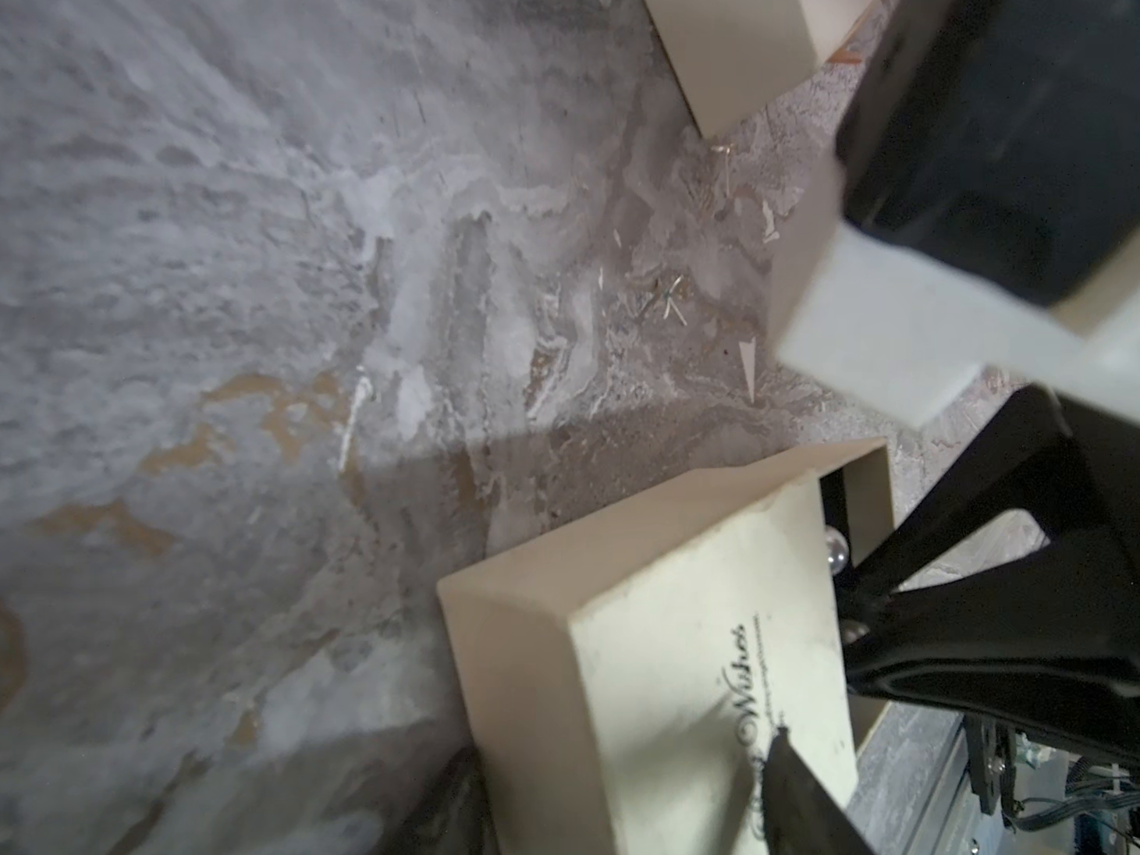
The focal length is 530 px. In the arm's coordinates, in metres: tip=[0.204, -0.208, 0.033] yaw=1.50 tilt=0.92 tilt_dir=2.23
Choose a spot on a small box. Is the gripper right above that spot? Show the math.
Small box: at (644, 636)
Where the gripper would land: (622, 764)
Gap right in the picture ≈ -0.011 m, ignoring height (the point only appears right of the landing spot because of the viewpoint)
Gap up in the picture ≈ 0.024 m
Picture right, in the arm's axes = (cos(yaw), sin(yaw)) = (cos(1.50), sin(1.50)) = (0.071, 0.997)
Picture up, in the arm's axes = (-sin(yaw), cos(yaw)) = (-0.997, 0.071)
Move = gap right * picture right + gap up * picture up = -0.011 * (0.071, 0.997) + 0.024 * (-0.997, 0.071) = (-0.025, -0.009) m
Target = tip + move = (0.204, -0.208) + (-0.025, -0.009) = (0.179, -0.217) m
Distance to move = sqrt((-0.025)^2 + (-0.009)^2) = 0.027 m
Lined up (within 0.02 m)? 0.027 >= 0.02, so no
